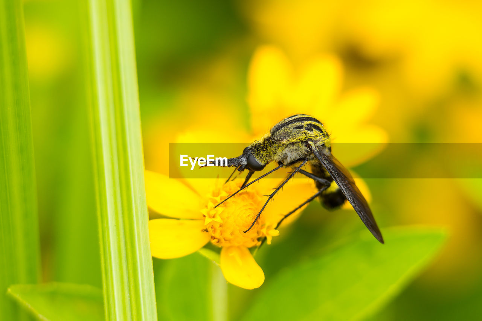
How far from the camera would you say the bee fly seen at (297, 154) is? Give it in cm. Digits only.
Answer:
5.0
